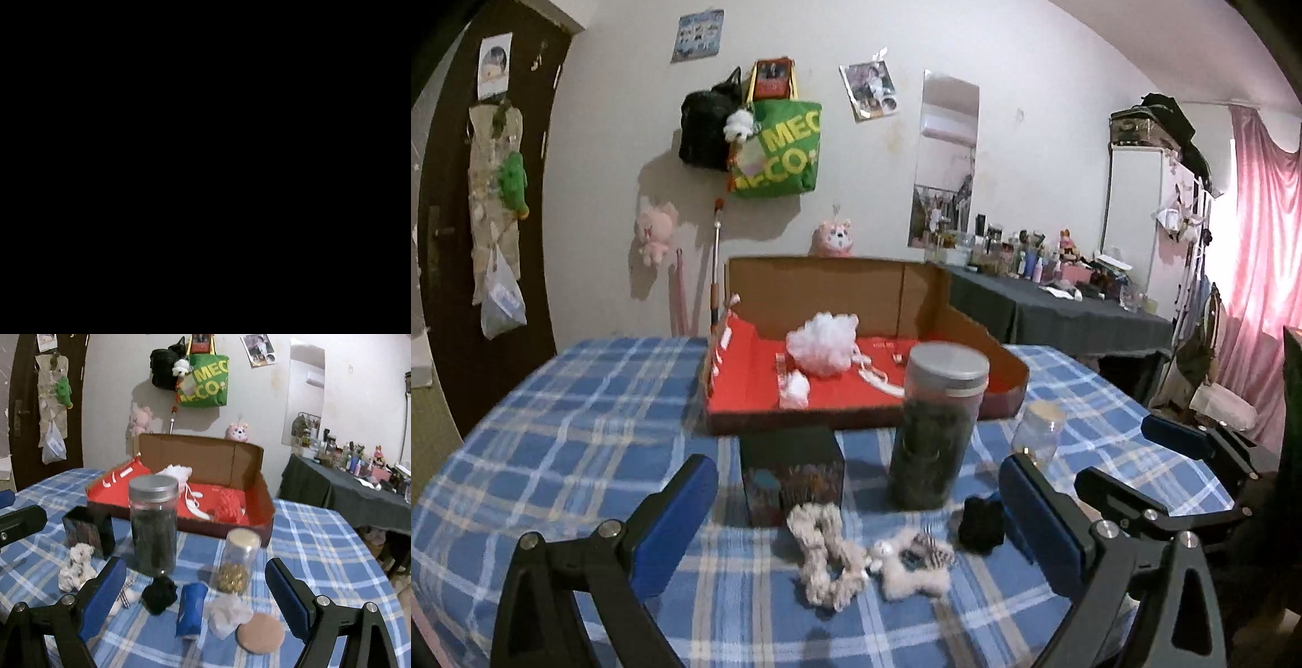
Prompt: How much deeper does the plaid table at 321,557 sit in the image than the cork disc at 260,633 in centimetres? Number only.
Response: 13.9

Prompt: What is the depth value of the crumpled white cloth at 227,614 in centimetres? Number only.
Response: 18.3

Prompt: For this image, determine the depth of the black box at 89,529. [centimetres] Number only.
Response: 22.6

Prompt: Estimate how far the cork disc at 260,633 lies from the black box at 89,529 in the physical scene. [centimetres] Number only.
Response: 24.7

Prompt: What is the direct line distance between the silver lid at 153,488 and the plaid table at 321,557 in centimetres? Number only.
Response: 31.5

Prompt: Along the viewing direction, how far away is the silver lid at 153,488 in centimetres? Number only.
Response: 19.1

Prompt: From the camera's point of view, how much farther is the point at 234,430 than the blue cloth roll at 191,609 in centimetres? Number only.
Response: 108.6

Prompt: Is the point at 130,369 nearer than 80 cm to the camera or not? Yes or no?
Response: no

